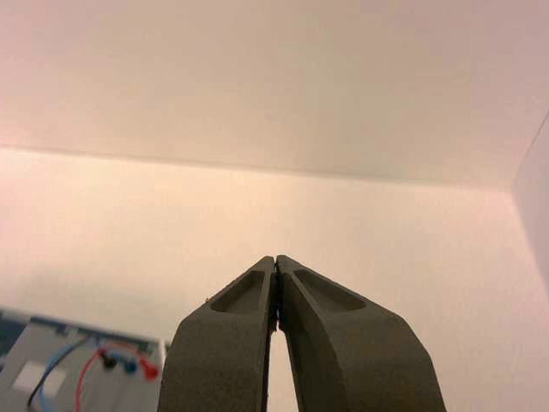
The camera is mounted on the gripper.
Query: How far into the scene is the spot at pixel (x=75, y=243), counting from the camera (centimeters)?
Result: 56.2
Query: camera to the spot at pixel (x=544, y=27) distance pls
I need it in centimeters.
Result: 44.9
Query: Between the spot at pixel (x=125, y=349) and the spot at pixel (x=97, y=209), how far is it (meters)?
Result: 0.328
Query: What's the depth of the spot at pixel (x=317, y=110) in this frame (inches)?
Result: 22.1
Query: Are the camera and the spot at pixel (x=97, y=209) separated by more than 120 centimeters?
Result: no
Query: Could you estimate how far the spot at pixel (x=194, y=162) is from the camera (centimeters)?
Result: 67.9
